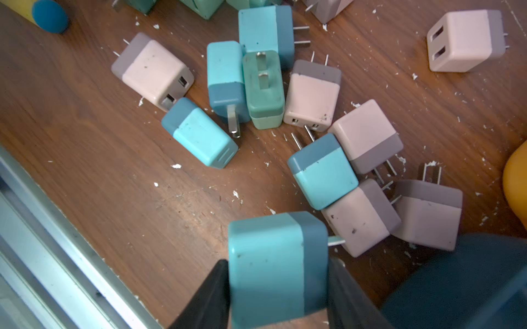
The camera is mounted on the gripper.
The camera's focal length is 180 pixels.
What move in the plane normal to the approach direction makes the tool tip face the empty blue box seen at (470, 279) head-on (cm)? Roughly is fine. Return JSON. Use signs: + is right and down.

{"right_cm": 12, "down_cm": 2}

Need the left-right offset of the pink plugs seen at (362, 219) wrt the fingertips. (Unit: cm) Roughly is fine. Return JSON. Count right as positive.

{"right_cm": 7}

Would the hand remain short of the pink plugs seen at (362, 219) following a 3.9 cm forward move along its axis? Return JSON.

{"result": true}

